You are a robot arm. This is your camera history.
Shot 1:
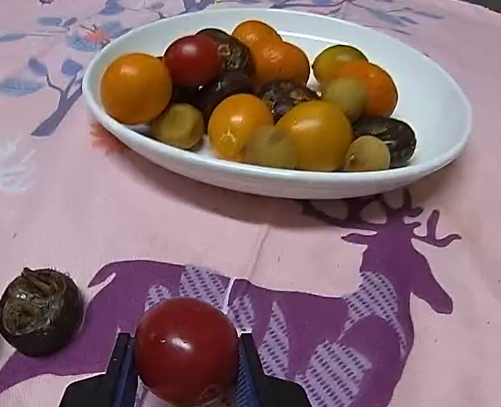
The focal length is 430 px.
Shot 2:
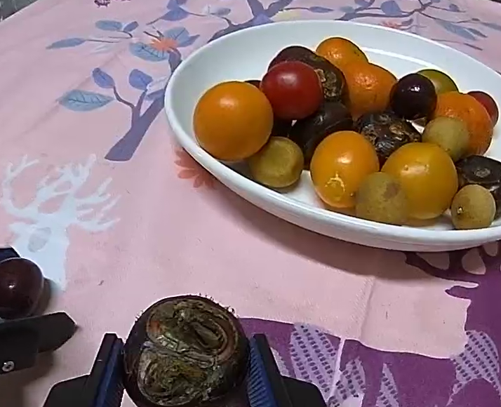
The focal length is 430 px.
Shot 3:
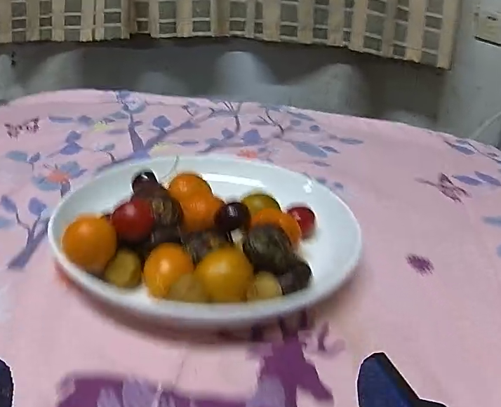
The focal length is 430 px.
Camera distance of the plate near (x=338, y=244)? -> About 34.8 cm from the camera.
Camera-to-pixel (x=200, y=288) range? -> Looks like 26.8 cm.
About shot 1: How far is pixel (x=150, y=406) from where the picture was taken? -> It's roughly 13.8 cm from the lens.
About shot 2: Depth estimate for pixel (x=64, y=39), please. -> Close to 40.8 cm.
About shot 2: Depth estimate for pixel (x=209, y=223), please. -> About 21.4 cm from the camera.
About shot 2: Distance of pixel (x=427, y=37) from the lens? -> Maybe 39.5 cm.
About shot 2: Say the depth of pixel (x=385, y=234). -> Maybe 16.6 cm.
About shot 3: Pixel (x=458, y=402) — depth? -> About 22.9 cm.
